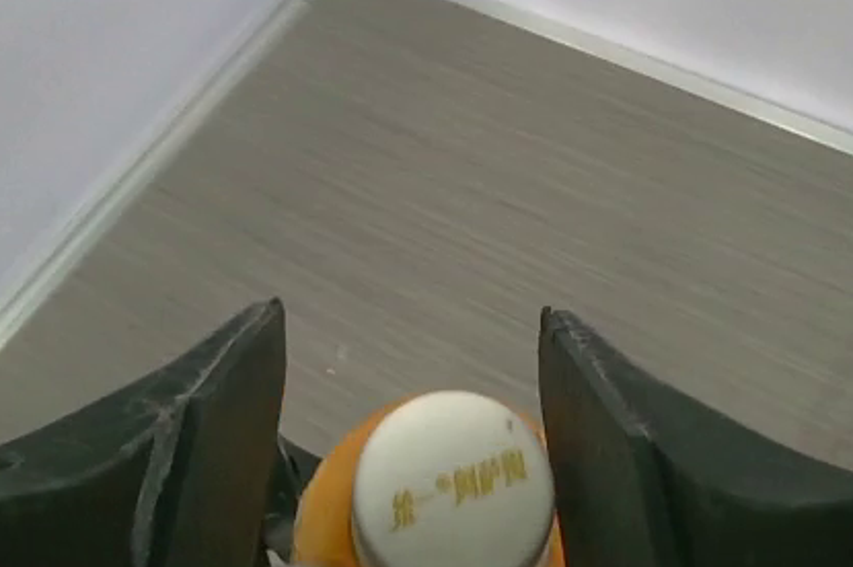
Prompt: Give the horizontal offset in the image from the fingertips to the orange bottle.
Response: 0.004 m right, approximately.

Prompt: For the small white cap, what's the left/right correction for the gripper?
Response: I'd say 0.007 m right.

